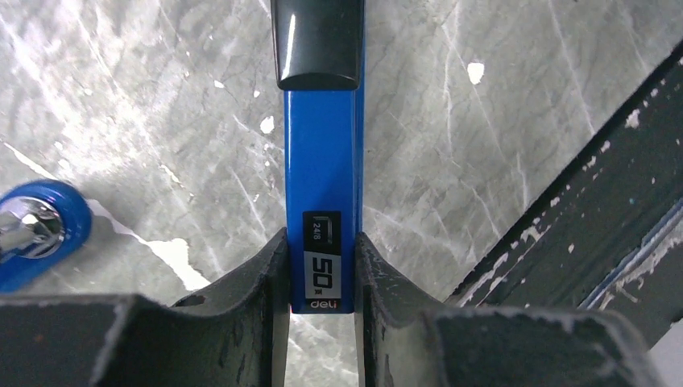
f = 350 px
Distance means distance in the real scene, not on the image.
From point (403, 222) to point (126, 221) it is 0.14 m.
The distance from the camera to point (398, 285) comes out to 0.09 m.
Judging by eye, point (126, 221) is 0.17 m from the camera.
